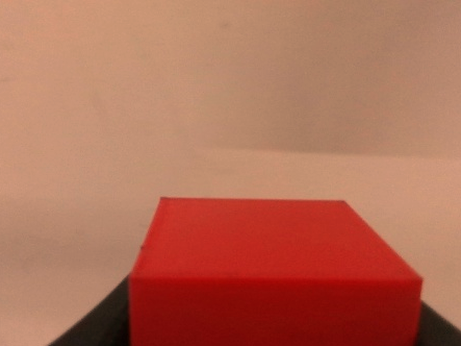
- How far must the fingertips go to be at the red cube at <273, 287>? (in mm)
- 25 mm
